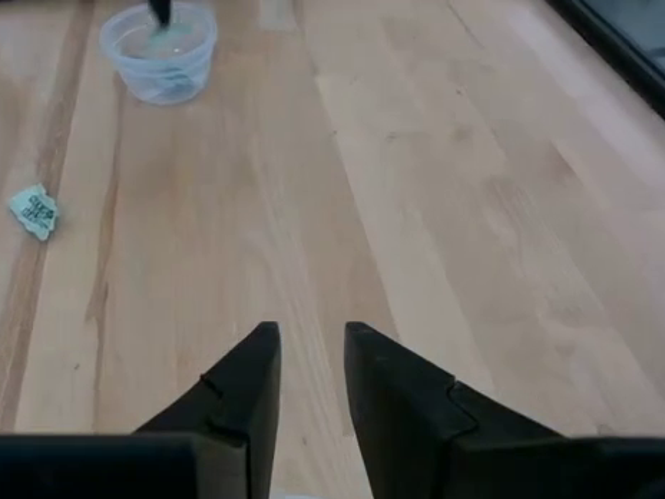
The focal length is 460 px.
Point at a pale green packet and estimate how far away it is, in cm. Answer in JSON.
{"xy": [35, 208], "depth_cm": 35.8}
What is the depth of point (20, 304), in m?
0.309
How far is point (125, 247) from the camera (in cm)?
33.7
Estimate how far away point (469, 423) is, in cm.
6.1
